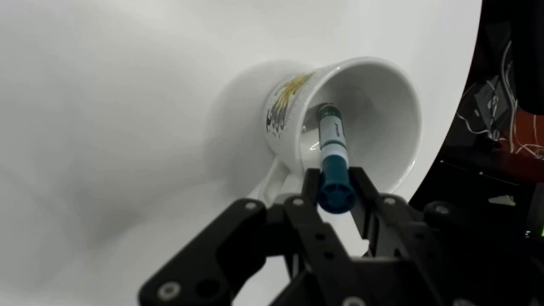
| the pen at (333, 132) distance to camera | 7.7 inches |
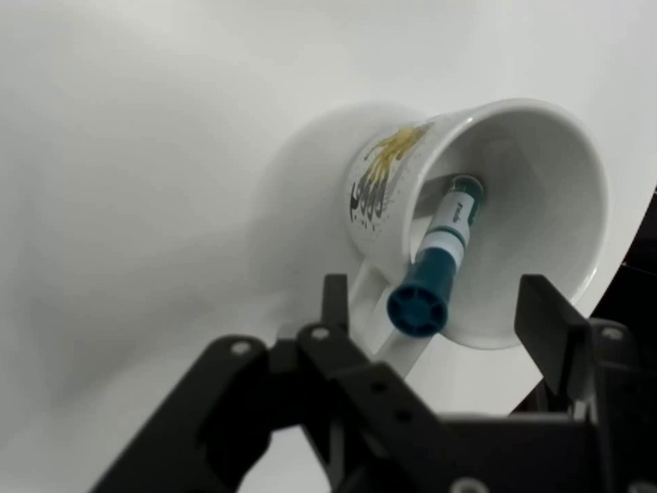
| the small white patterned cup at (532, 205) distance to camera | 8.9 inches |
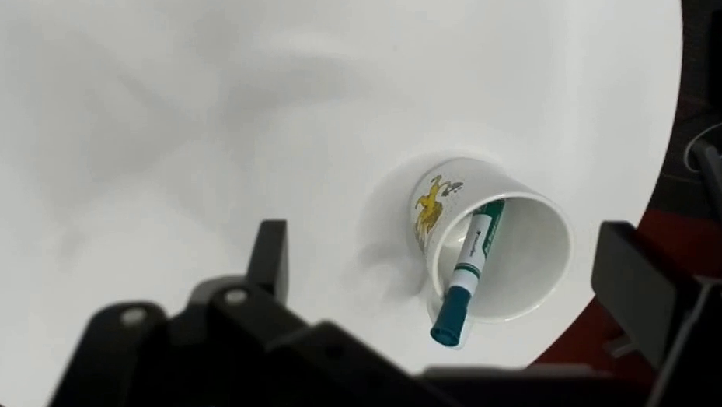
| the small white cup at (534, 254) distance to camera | 15.8 inches |
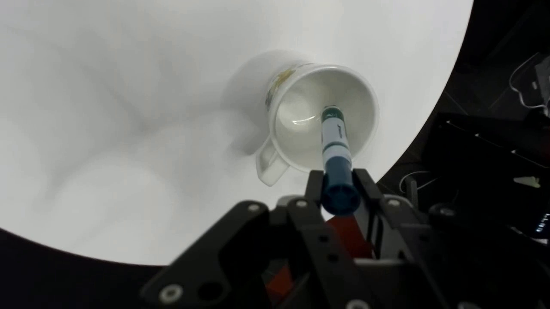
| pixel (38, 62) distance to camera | 11.0 inches |
